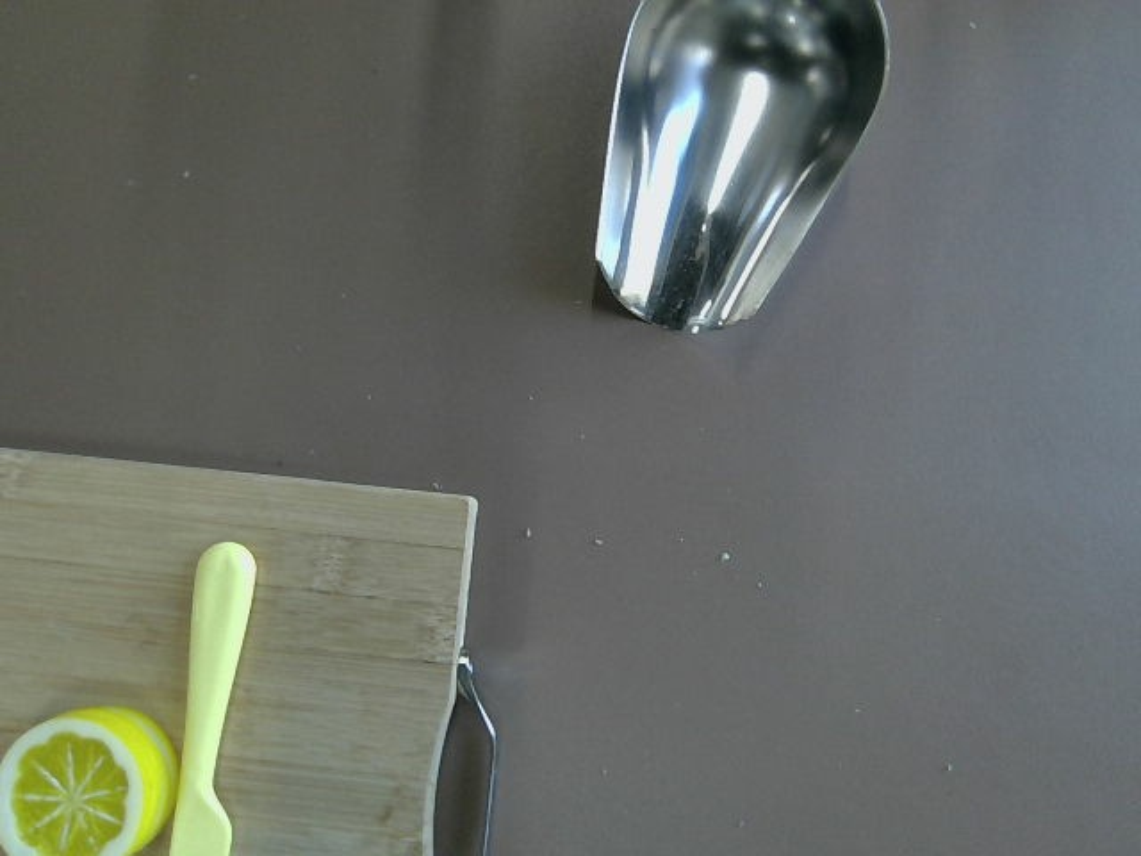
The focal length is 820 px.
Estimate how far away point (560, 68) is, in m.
0.349
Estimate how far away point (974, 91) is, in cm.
34.4
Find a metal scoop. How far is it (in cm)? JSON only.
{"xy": [746, 98], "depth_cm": 32.5}
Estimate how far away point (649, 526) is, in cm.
33.9
